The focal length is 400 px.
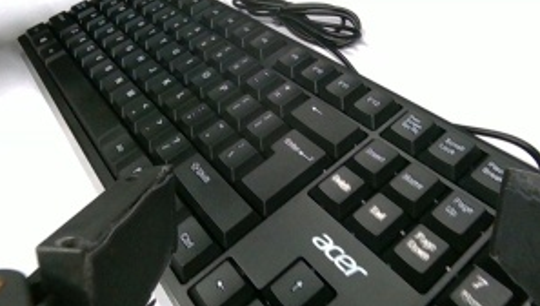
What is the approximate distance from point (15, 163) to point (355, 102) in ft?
0.650

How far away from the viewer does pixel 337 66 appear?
0.203 m

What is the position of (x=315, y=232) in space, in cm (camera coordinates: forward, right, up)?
(14.4, 1.7, -2.9)

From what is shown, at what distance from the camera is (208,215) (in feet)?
0.519

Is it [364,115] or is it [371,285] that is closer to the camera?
[371,285]

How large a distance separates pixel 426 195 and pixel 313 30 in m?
0.150

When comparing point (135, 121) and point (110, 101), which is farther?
point (110, 101)

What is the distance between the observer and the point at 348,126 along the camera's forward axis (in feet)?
0.554

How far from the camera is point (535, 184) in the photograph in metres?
0.079

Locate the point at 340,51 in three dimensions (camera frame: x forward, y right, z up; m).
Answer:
(0.243, 0.044, 0.063)

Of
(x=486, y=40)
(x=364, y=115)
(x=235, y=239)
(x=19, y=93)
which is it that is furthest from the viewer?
(x=19, y=93)

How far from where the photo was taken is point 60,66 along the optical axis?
0.893 feet

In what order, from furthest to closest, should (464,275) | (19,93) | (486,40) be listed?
(19,93) → (486,40) → (464,275)

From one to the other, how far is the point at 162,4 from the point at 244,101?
144mm

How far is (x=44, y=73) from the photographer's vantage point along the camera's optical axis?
279mm

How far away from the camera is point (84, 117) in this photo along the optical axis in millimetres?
227

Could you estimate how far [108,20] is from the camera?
307 mm

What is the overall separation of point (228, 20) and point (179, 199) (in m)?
0.136

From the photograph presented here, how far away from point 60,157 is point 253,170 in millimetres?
129

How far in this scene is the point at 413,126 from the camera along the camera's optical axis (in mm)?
159

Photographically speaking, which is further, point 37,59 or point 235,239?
point 37,59

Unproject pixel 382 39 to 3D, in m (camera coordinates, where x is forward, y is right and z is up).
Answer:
(0.243, 0.071, 0.071)

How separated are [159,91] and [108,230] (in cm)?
17.3
